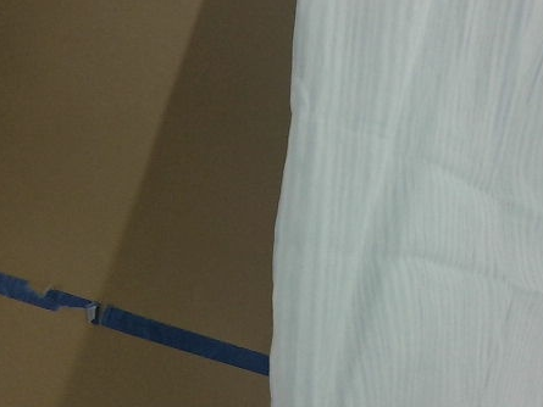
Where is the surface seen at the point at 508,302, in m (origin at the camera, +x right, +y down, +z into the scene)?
(0.112, 0.047, 0.269)

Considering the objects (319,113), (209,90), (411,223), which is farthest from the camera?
(209,90)

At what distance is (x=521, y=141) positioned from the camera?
0.269 meters

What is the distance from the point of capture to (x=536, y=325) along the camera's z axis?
275mm

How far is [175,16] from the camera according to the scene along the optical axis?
260mm

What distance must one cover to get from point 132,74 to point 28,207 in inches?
3.01

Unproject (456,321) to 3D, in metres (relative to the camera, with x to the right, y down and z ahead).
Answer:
(0.083, 0.053, 0.256)

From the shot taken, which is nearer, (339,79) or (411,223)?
(339,79)

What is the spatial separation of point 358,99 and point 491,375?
0.146 meters

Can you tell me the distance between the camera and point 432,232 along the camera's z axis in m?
0.250

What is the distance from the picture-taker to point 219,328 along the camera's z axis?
27.0 cm

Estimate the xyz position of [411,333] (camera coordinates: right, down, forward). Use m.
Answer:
(0.060, 0.056, 0.245)

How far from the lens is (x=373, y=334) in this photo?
0.775 feet

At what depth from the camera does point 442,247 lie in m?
0.253

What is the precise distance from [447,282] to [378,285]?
1.50 inches

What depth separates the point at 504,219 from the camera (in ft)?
0.883

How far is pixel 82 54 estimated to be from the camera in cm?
25.6

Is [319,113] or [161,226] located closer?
[319,113]

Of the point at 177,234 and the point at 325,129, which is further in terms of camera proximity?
the point at 177,234

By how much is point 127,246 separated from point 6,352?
0.072 meters

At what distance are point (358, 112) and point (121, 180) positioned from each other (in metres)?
0.113

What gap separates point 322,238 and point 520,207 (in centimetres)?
11.8

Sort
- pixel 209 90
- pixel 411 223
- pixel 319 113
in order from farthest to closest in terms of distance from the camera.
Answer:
pixel 209 90 > pixel 411 223 > pixel 319 113
